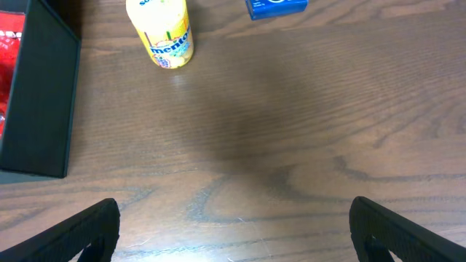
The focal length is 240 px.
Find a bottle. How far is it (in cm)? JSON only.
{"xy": [159, 18], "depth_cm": 21.8}
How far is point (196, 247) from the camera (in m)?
0.242
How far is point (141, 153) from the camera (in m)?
0.268
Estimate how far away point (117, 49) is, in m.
0.306
